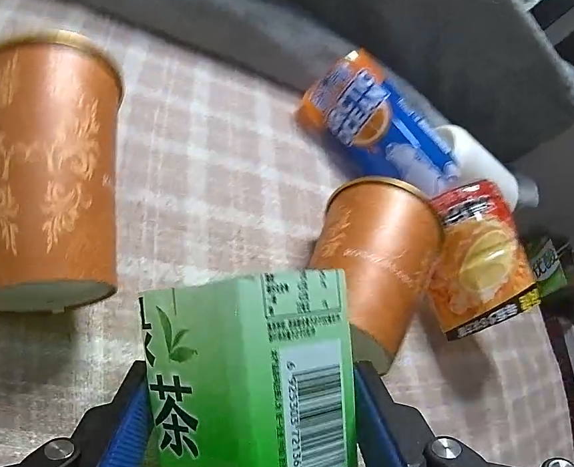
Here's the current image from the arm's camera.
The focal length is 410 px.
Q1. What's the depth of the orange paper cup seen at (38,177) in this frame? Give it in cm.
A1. about 10.2 cm

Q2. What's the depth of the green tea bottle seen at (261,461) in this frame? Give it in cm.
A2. about 8.0 cm

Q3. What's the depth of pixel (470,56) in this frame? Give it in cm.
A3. about 36.6 cm

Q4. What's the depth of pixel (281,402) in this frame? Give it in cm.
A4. about 8.5 cm

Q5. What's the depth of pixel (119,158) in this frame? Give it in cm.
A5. about 19.3 cm

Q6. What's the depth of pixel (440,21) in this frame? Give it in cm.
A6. about 33.0 cm

